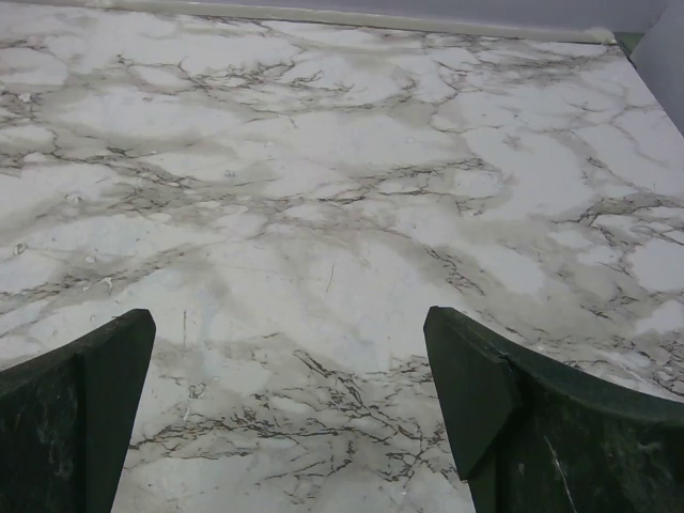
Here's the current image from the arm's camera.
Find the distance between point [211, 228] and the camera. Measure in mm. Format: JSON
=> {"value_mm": 275}
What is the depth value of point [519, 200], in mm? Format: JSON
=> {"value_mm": 319}
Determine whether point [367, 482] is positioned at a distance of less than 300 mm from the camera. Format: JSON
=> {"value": true}
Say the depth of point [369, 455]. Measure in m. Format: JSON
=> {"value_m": 0.206}
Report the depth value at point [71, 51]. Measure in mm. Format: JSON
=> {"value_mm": 374}
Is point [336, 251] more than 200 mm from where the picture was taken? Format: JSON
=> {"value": true}
